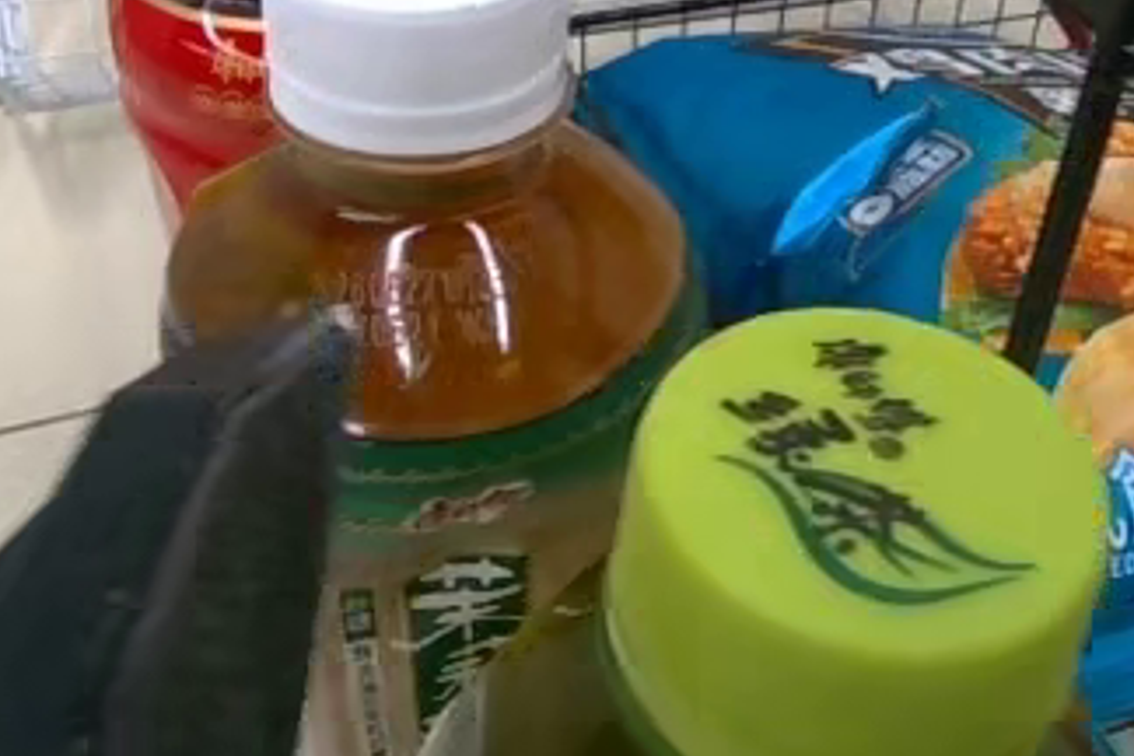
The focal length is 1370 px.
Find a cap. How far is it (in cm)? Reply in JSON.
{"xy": [859, 547], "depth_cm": 7.6}
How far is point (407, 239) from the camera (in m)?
0.139
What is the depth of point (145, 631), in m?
0.065
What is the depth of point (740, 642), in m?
0.073
